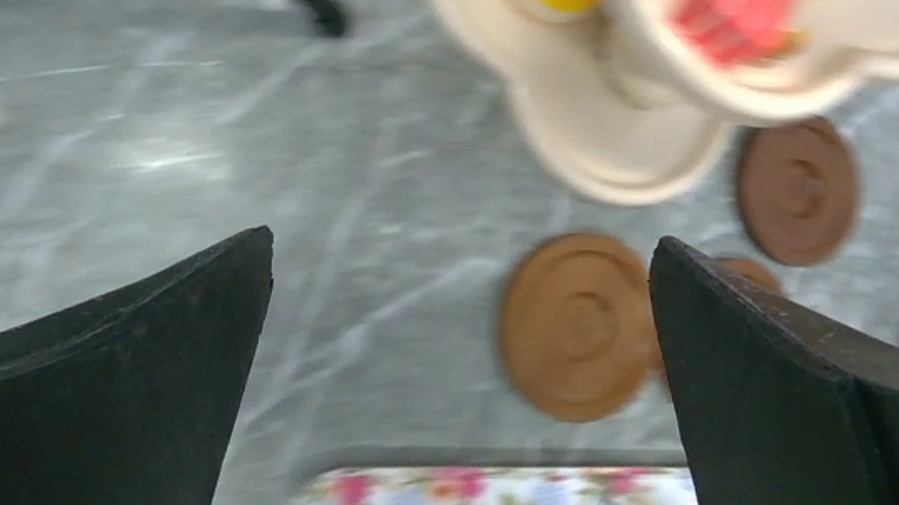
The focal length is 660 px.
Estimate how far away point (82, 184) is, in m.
0.303
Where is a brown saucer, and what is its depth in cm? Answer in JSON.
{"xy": [577, 324], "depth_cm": 38.6}
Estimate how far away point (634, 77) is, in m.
0.378
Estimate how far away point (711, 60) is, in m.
0.259
